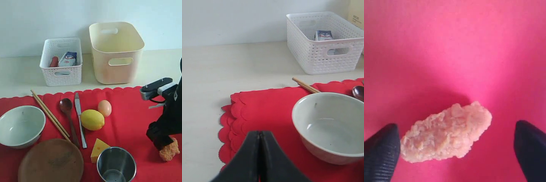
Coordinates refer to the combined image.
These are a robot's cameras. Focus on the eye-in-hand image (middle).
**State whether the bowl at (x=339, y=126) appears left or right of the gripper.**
right

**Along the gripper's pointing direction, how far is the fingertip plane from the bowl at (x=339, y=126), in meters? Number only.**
0.207

